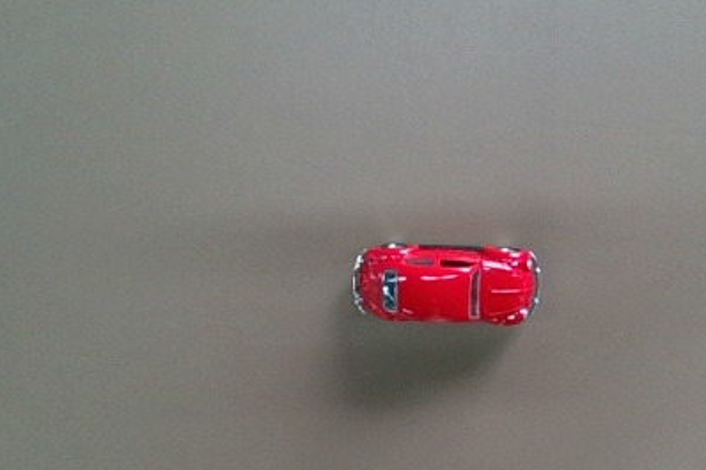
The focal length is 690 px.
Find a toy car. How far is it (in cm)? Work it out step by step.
Location: (417, 282)
Edge pixels: (353, 280), (538, 287)
Apparent span = √((538 - 353)² + (287 - 280)²) = 185 px
Real span ≈ 11.0 cm
Distance = focal length · real span / apparent span = 690 · 11.0 / 185 = 41.0 cm
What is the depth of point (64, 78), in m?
0.40
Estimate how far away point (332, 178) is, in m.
0.42
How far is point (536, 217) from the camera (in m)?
0.42
